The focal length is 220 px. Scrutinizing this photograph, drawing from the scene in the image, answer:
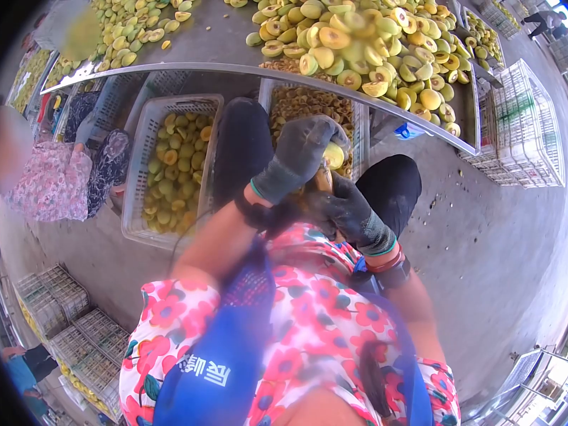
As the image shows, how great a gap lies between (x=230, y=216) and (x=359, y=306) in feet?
0.72

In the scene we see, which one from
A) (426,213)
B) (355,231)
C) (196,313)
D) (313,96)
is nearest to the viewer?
(196,313)

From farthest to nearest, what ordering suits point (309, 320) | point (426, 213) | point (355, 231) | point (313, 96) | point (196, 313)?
1. point (426, 213)
2. point (313, 96)
3. point (355, 231)
4. point (309, 320)
5. point (196, 313)

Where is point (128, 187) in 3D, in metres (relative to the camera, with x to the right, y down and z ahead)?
(-0.618, -0.100, 0.695)

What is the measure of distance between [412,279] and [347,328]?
15.0 cm

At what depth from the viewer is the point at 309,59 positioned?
0.42 m

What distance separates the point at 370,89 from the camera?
414 mm

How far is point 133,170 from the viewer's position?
2.330ft

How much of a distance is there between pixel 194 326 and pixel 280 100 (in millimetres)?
829

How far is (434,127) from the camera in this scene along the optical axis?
45.1 cm

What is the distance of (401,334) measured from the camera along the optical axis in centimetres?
22.6

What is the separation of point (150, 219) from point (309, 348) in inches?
35.13

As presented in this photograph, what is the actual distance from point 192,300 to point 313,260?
0.654 feet

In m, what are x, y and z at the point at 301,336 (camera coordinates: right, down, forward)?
(0.017, 0.140, 0.219)

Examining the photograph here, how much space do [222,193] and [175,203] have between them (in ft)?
1.47

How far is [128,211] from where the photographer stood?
0.71 meters

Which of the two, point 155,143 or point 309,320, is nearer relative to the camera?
point 309,320

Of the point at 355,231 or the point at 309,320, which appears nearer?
the point at 309,320

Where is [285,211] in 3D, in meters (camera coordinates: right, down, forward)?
(0.003, -0.002, 0.323)

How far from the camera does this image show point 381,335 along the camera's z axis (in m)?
0.22

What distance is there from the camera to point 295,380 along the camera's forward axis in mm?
156

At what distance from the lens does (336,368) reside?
176 millimetres

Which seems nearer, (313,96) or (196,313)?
(196,313)
